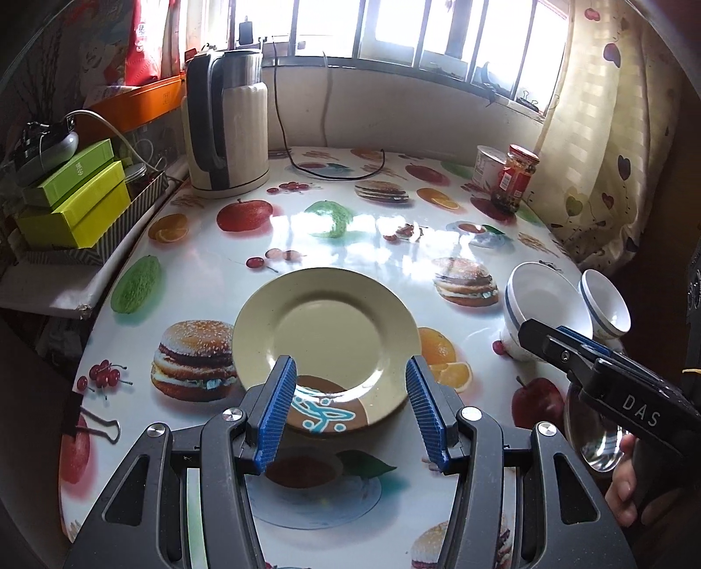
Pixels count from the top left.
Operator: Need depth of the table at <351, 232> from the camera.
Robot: Close to 34.4 centimeters.
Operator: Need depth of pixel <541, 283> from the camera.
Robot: Close to 23.4 centimeters.
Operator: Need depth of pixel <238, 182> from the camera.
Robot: Close to 37.2 centimeters.
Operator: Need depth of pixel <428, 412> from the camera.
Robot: Close to 8.4 centimeters.
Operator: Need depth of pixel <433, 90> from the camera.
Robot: Close to 47.1 centimeters.
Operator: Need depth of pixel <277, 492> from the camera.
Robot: Close to 15.1 centimeters.
